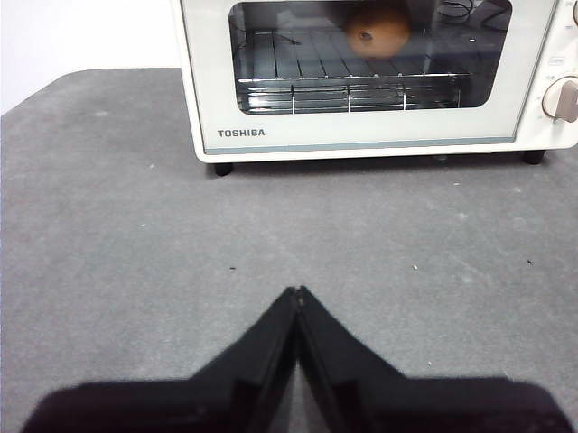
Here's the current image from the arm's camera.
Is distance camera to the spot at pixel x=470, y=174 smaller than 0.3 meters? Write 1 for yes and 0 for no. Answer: 0
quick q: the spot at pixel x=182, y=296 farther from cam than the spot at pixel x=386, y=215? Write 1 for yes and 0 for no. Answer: 0
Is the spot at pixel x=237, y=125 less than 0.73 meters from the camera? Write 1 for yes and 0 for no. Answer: 1
